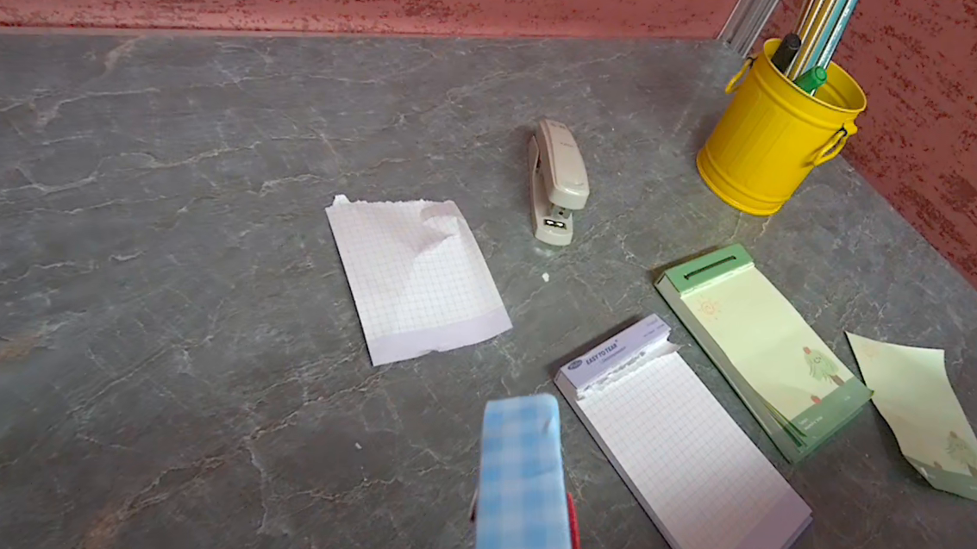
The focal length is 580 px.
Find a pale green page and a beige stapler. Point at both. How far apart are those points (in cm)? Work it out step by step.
Pale green page: at (776, 348), depth ≈ 41.9 cm
Beige stapler: at (552, 147), depth ≈ 44.0 cm
Difference in the image plane ≈ 21.2 cm
Depth difference = 44.0 - 41.9 = 2.1 cm
Straight-line distance = sqrt(difference in the image plane^2 + depth difference^2) = sqrt(21.2^2 + 2.1^2) = 21.3 cm
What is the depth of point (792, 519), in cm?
34.4
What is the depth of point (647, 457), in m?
0.34
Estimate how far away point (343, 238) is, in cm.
37.8
